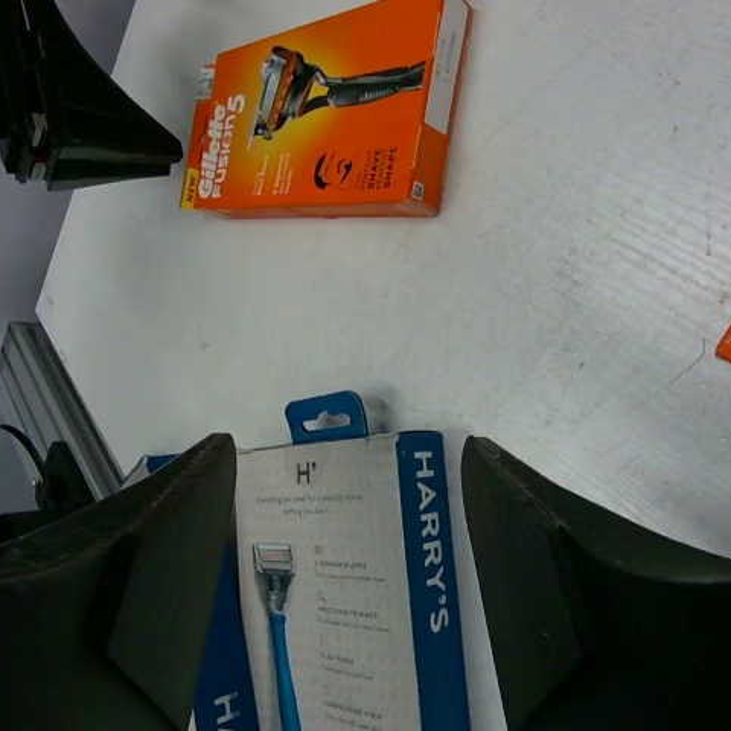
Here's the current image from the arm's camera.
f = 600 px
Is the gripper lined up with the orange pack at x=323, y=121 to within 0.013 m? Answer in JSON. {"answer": false}
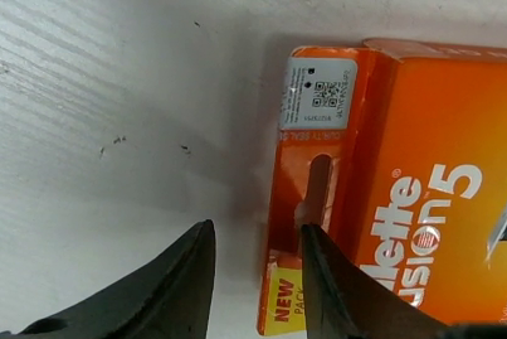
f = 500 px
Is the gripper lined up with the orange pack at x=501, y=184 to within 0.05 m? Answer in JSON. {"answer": false}
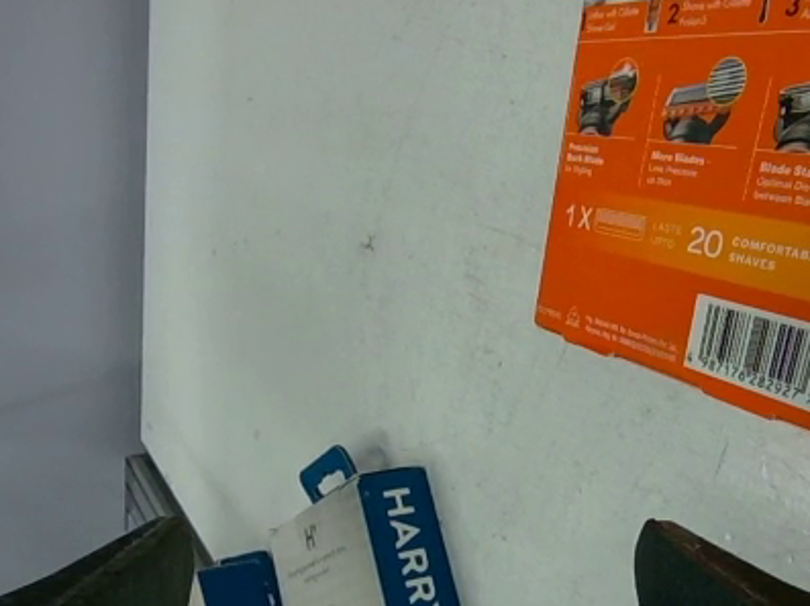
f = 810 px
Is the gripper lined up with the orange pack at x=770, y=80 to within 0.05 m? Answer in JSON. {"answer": false}
